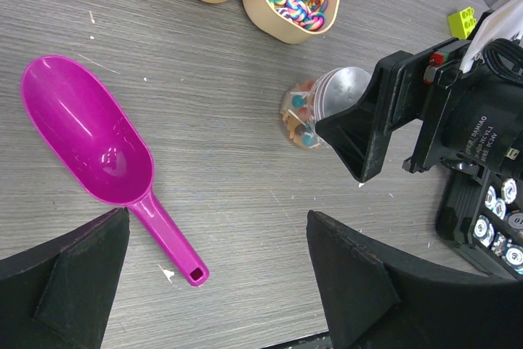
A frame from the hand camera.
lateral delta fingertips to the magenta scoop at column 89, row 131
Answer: Left: 10.1 centimeters
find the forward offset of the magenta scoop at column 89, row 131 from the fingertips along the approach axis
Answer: ~10.0 centimeters
